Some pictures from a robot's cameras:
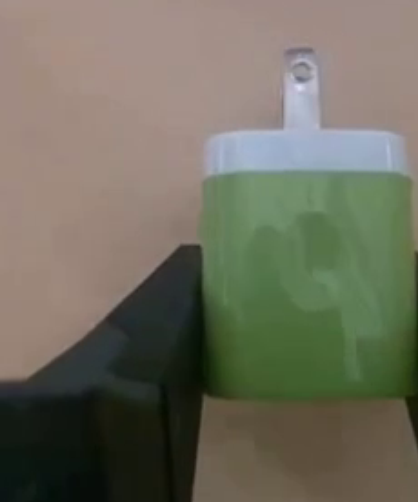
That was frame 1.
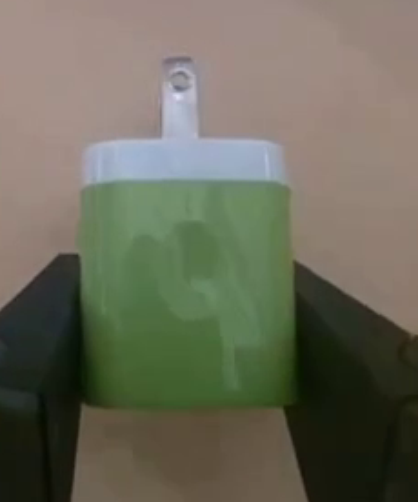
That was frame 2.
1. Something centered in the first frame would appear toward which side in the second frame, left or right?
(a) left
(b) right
(a) left
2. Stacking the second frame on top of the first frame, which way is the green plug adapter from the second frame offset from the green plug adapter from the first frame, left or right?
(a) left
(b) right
(a) left
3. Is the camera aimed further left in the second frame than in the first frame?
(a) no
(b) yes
(a) no
